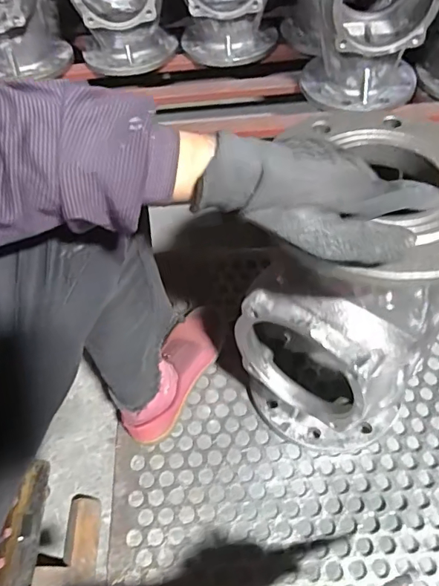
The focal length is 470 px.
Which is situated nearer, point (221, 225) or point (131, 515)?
point (131, 515)

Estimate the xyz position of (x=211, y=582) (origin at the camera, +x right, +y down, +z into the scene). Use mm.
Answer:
(-11, 349, 558)

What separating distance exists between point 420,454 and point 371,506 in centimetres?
9.9

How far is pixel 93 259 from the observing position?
39.0cm

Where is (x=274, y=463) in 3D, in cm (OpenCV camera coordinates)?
(7.3, 23.3, 63.2)

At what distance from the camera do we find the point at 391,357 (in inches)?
17.77

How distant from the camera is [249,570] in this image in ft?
1.84

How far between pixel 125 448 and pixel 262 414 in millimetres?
198

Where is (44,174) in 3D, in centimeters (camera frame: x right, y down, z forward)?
(-10.2, -6.8, 27.3)

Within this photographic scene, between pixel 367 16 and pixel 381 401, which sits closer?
pixel 381 401

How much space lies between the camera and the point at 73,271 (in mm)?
380

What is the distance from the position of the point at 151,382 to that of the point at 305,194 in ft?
1.15

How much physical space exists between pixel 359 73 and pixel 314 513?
745 mm

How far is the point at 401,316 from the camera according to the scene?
1.454 feet

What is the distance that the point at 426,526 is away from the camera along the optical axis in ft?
1.88

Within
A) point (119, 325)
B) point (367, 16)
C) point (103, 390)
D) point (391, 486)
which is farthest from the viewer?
point (367, 16)

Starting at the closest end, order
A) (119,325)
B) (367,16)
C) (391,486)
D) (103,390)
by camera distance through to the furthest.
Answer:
(119,325)
(391,486)
(103,390)
(367,16)

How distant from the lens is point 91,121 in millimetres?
276

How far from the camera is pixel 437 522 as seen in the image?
573 mm

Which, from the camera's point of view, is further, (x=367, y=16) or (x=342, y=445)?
(x=367, y=16)

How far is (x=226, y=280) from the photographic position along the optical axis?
81.5 cm

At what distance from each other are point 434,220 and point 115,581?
0.53 meters

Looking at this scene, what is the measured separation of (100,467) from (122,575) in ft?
0.46
